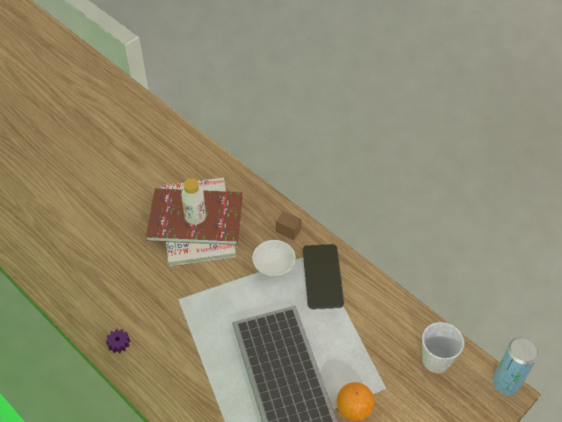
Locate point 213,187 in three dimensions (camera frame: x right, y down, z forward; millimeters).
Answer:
(-148, -51, 1770)

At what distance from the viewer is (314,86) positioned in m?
3.326

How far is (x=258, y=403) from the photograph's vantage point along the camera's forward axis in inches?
57.76

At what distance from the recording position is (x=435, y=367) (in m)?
1.494

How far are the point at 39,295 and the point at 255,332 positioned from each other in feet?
1.462

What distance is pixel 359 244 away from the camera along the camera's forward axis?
112.11 inches

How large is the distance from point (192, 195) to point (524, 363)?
2.324 feet

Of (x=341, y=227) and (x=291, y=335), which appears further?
(x=341, y=227)

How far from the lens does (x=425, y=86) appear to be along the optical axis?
10.918 ft

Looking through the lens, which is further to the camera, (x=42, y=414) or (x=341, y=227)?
(x=341, y=227)

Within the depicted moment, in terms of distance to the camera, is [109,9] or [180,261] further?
[109,9]

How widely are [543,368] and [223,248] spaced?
1.371 meters

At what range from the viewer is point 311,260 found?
1.663m

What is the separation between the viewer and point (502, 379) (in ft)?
4.787

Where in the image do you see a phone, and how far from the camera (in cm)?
(322,277), 163.8 cm

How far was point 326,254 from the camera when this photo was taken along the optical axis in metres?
1.672

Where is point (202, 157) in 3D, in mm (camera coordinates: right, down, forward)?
(-180, -122, 1842)

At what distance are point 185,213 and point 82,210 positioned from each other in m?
0.247

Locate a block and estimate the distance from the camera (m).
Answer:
(288, 225), 1.680 m
